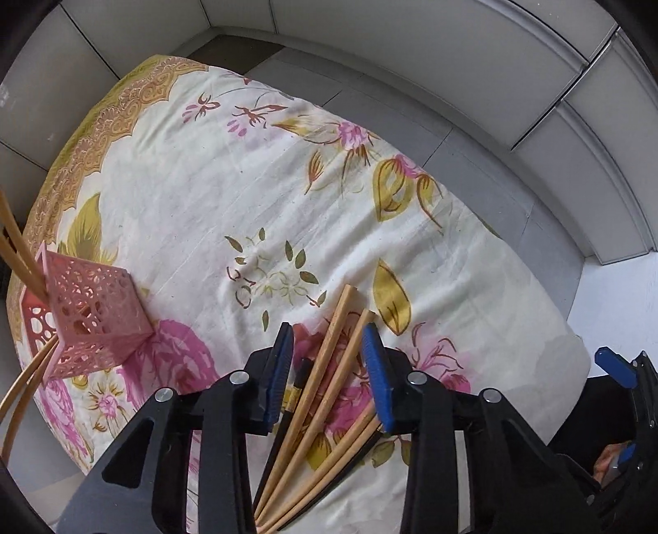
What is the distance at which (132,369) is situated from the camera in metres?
0.168

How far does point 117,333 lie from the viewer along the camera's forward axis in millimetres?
129

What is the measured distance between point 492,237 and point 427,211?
0.060m

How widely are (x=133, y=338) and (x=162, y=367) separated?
36 mm

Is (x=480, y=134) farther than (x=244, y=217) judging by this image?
Yes

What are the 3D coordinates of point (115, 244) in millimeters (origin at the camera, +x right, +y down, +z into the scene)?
(-212, -24, 185)

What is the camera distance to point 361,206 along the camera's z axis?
0.178 m

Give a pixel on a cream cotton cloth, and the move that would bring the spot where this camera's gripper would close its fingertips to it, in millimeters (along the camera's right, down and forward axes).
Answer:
(198, 197), offset (-110, -95, 57)

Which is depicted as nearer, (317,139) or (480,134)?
(317,139)

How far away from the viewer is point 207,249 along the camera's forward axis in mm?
181

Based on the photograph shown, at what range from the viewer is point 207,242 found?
7.15 inches

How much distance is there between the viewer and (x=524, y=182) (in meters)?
0.494

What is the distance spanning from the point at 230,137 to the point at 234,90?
72 mm

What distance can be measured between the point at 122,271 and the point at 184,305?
76mm

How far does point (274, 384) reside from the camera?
0.256 feet

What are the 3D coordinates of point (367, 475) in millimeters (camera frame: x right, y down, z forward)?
(30, 163, 148)

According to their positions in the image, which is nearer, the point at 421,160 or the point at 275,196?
the point at 275,196

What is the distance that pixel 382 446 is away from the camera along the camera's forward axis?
0.153 metres
